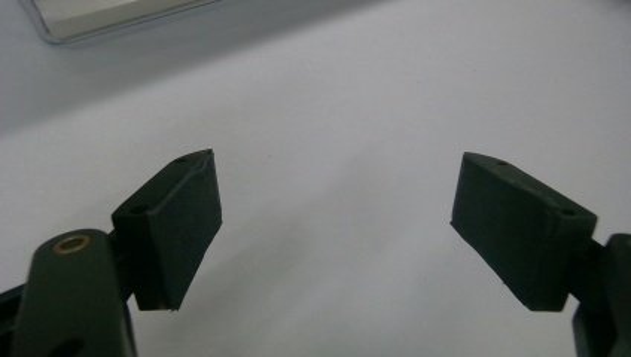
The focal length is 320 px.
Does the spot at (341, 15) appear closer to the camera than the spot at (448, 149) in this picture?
No
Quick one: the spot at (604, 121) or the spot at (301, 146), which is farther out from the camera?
The spot at (604, 121)
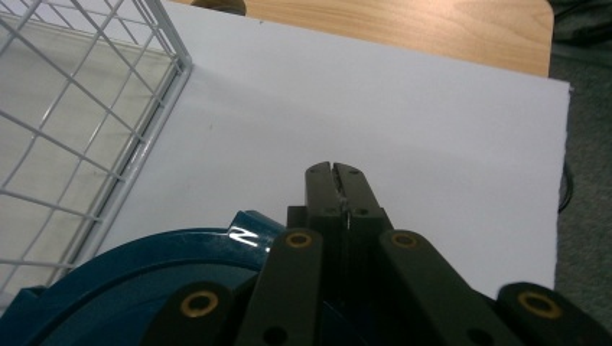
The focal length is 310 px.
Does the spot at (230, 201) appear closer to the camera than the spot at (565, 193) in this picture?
Yes
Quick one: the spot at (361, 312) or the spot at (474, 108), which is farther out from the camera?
The spot at (474, 108)
